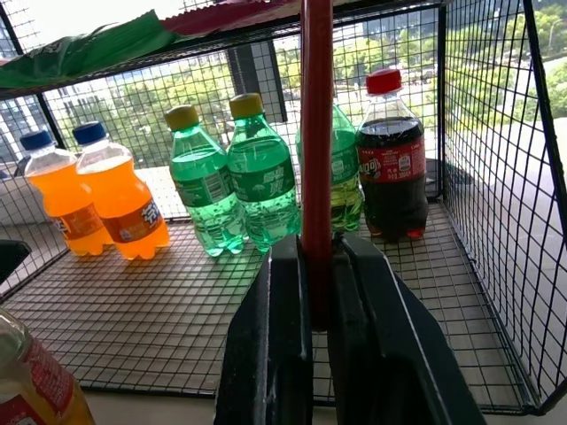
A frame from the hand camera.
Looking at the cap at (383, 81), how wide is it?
29 mm
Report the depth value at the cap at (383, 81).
294 mm
